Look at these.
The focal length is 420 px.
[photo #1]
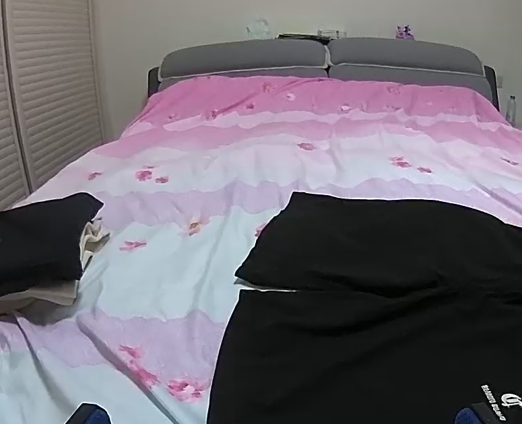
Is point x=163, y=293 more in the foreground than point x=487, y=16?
Yes

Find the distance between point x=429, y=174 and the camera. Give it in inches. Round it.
32 in

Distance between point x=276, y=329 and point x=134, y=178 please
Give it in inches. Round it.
24 in

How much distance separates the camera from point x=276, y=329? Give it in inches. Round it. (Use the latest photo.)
18 in

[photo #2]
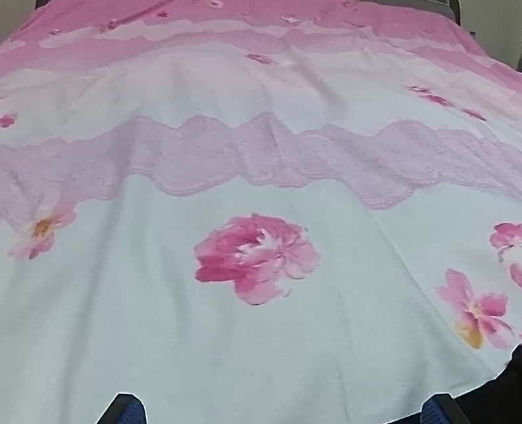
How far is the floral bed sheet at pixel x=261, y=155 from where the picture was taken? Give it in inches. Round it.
13 in

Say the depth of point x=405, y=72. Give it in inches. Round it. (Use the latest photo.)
25 in

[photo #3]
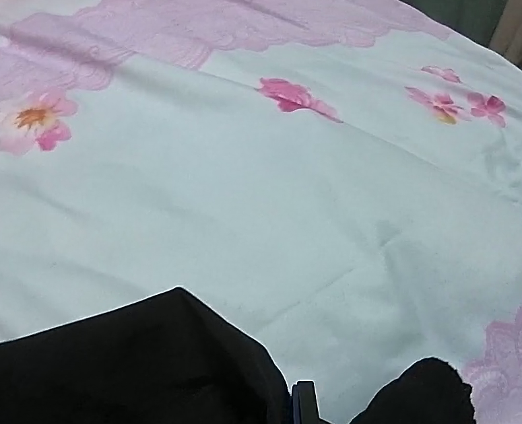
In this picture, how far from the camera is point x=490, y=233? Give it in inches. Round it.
9 in

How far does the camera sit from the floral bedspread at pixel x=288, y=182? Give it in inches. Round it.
9 in

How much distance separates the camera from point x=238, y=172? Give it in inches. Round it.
9 in

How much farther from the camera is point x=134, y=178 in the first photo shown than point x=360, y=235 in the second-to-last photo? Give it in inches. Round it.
27 in

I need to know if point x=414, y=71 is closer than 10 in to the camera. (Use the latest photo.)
No

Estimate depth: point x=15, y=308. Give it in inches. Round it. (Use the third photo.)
5 in

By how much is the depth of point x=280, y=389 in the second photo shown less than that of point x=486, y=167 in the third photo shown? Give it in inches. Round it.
5 in

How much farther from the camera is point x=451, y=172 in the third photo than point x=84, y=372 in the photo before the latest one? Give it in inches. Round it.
4 in

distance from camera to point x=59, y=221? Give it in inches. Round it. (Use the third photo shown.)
7 in

